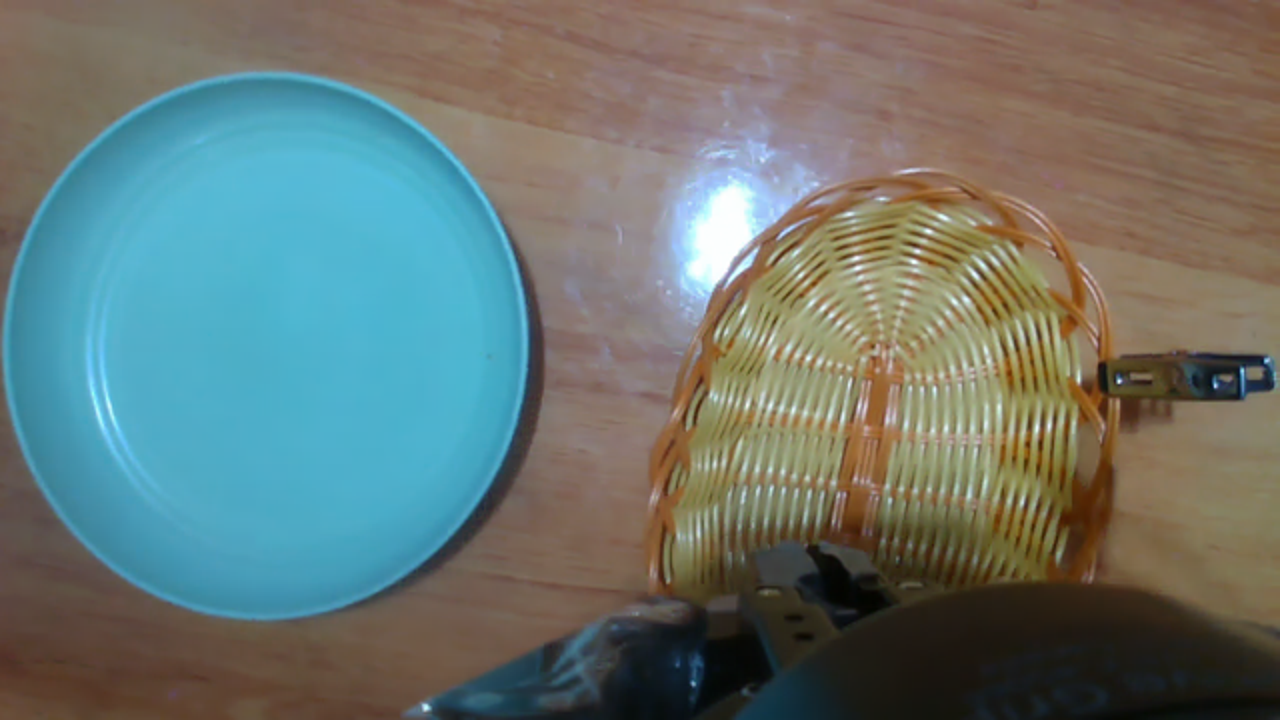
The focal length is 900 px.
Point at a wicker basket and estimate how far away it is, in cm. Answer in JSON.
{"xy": [883, 403], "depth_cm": 33.3}
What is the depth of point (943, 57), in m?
0.341
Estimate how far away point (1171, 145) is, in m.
0.334
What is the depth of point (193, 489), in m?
0.354
